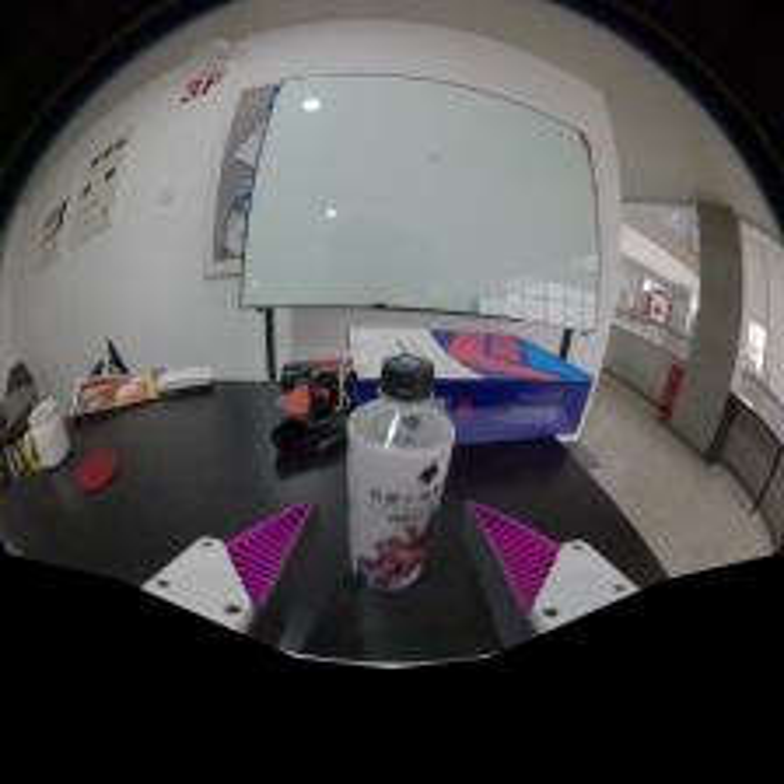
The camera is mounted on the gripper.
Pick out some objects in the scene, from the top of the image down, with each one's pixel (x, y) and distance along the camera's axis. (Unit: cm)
1. whiteboard: [369, 190], 74.5 cm
2. blue cardboard box: [491, 386], 42.1 cm
3. black and red device: [320, 393], 47.5 cm
4. plastic bottle: [400, 446], 16.4 cm

